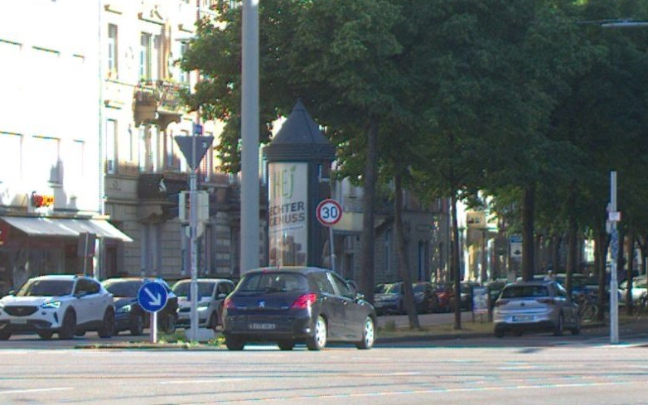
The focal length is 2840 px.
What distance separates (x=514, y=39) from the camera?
6909 centimetres

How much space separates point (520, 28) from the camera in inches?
2767

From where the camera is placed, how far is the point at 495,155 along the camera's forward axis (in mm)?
79712

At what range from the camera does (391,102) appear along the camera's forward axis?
69788 mm

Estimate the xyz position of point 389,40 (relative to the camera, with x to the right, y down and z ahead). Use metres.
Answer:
(1.53, -3.75, 66.19)

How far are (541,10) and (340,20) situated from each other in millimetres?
5027

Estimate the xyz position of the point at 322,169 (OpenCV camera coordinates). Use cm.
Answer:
(-2, -75, 6509)

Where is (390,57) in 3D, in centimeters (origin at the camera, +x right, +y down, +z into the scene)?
(159, -344, 6797)

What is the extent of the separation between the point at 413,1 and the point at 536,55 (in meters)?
4.51

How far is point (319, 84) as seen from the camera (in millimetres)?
71432

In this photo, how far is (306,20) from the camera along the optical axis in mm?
69427

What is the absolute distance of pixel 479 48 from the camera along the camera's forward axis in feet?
227

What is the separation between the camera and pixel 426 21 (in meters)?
69.6

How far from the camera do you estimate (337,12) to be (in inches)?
2664
